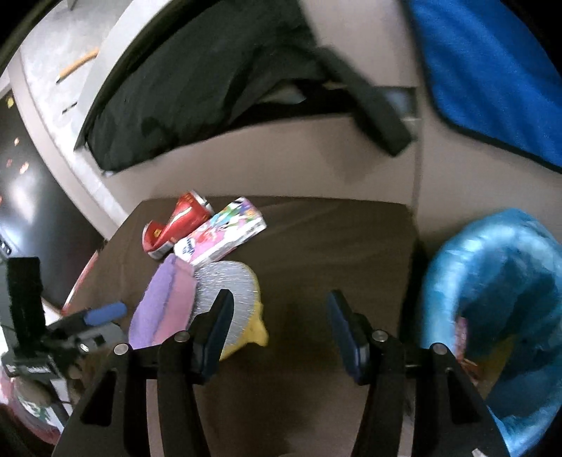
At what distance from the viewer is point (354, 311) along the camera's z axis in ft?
0.514

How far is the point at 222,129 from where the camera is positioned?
0.779ft

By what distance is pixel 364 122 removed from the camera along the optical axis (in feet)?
0.472

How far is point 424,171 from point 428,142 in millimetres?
32

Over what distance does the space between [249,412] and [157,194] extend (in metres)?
0.485

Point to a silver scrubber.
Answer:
(228,285)

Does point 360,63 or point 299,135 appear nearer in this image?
point 360,63

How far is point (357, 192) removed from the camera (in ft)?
0.748

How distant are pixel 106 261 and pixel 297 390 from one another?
1.463 feet

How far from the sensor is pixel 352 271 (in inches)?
7.11

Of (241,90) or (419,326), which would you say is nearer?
(419,326)

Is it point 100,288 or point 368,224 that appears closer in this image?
point 368,224

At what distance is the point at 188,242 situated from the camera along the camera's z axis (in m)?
0.242

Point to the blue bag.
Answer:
[492,299]

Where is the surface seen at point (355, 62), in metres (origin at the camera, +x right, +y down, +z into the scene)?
(0.060, -0.139, 0.122)

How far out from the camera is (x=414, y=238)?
7.44 inches

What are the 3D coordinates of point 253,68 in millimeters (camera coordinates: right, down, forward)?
(-24, -155, 153)

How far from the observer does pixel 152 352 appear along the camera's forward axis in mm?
62

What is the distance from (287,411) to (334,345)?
63 mm
